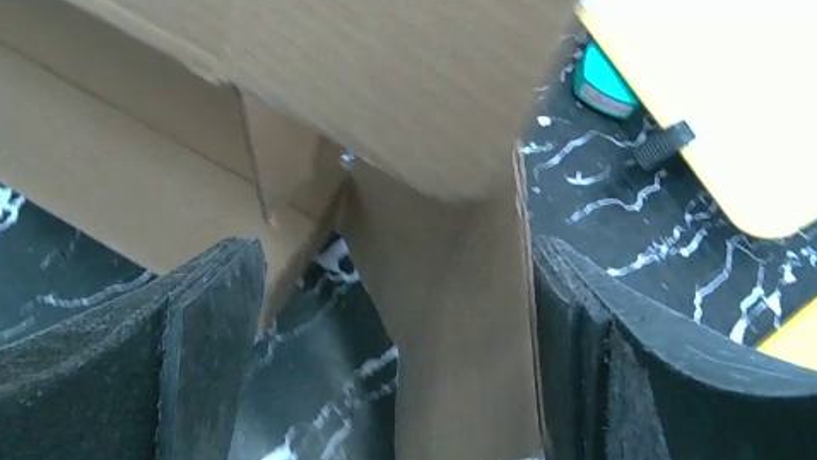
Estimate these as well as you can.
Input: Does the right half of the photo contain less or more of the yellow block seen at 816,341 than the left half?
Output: More.
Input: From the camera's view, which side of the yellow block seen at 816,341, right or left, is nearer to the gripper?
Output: Left.
